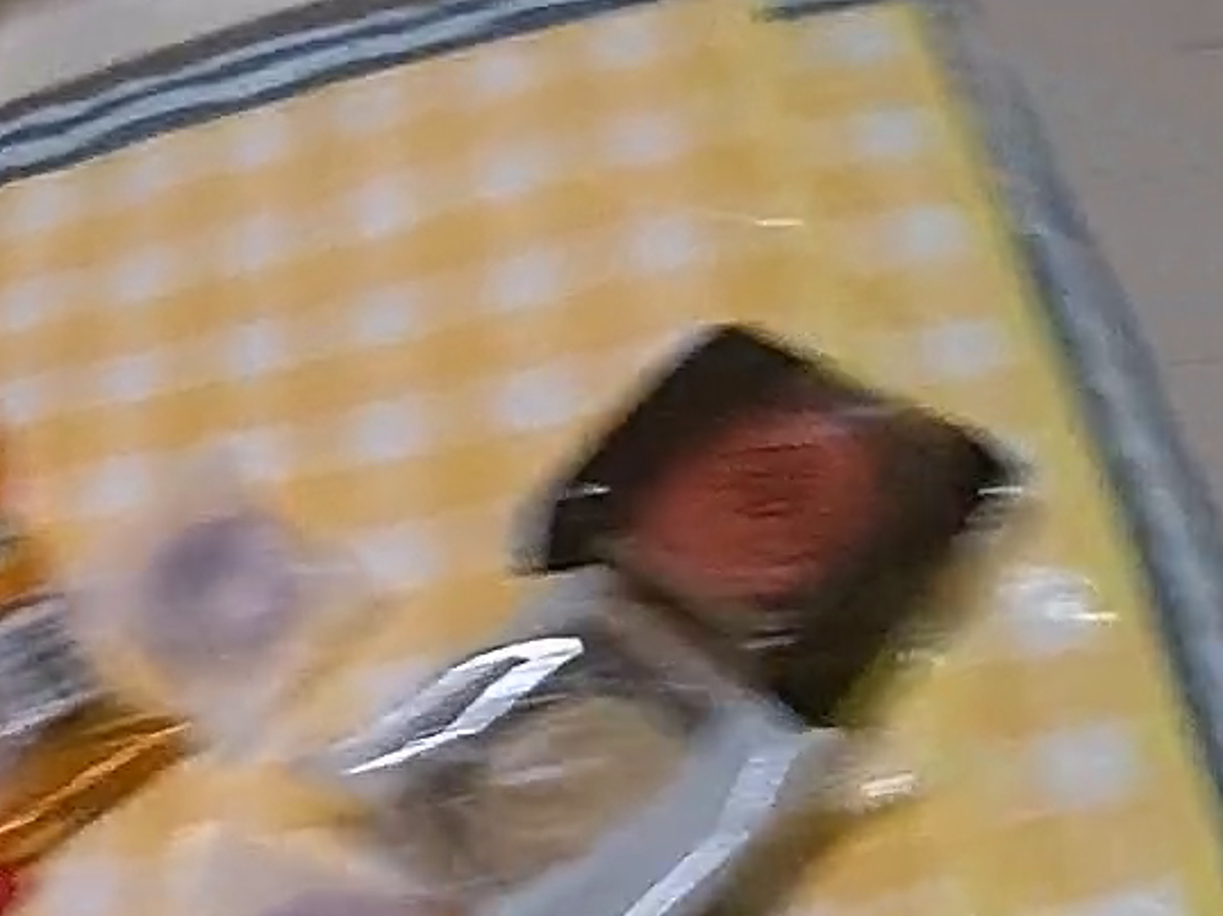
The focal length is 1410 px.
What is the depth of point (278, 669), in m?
0.309
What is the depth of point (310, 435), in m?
0.345
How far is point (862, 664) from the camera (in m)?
0.266
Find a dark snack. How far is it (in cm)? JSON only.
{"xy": [767, 489], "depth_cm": 27.6}
